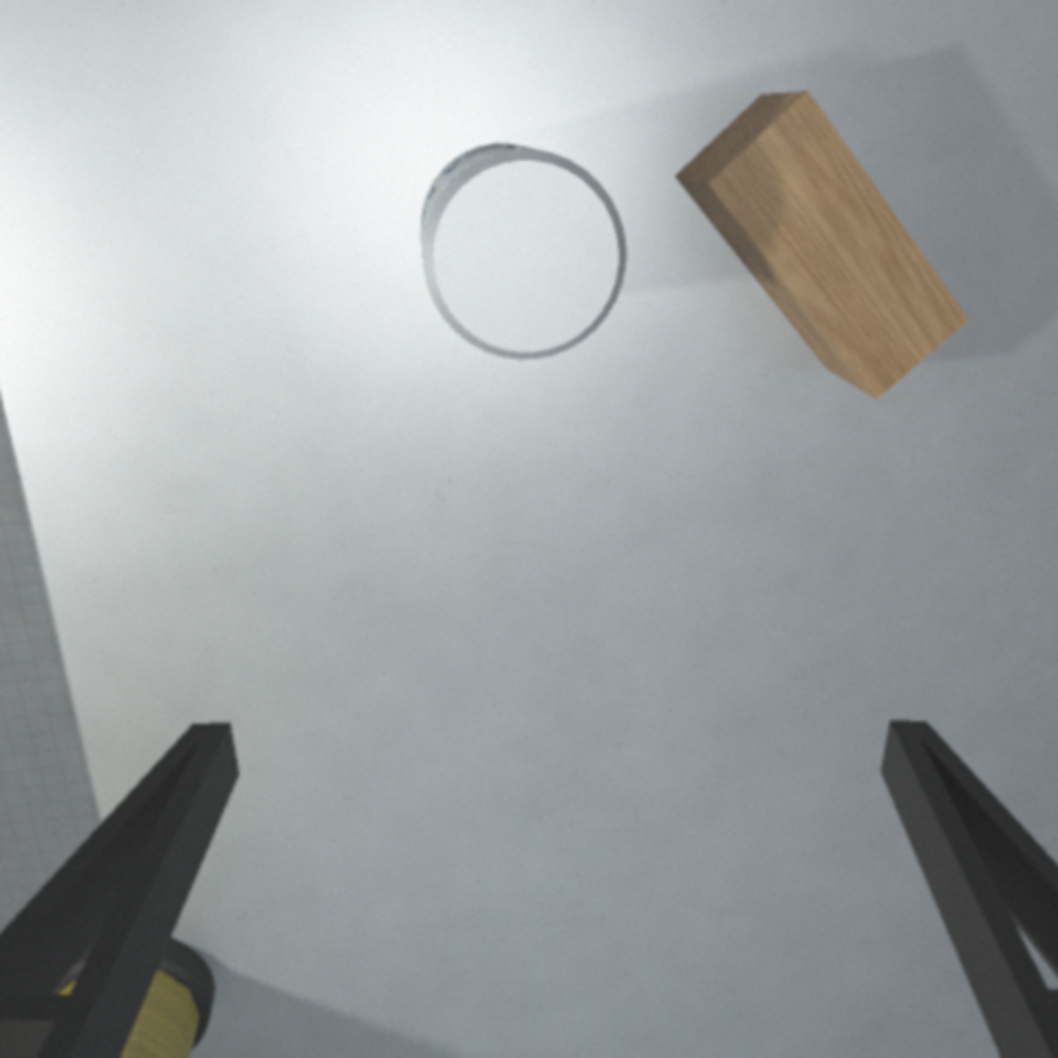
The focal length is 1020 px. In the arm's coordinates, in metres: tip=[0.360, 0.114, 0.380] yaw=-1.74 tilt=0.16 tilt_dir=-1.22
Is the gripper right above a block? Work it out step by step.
Block: at (823, 241)
Spot straight below the gripper: (446, 268)
Offset right in the image: about 0.159 m
Offset up in the image: about 0.002 m
Image right, in the arm's axes = (cos(yaw), sin(yaw)) = (cos(-1.74), sin(-1.74)) = (-0.168, -0.986)
Image up, in the arm's axes = (-sin(yaw), cos(yaw)) = (0.986, -0.168)
Move = offset right * image right + offset up * image up = 0.159 * (-0.168, -0.986) + 0.002 * (0.986, -0.168) = (-0.025, -0.157) m
Goal = tip + move = (0.360, 0.114) + (-0.025, -0.157) = (0.335, -0.043) m
Distance to move = sqrt((-0.025)^2 + (-0.157)^2) = 0.159 m
Lined up (within 0.02 m)? 0.159 >= 0.02, so no
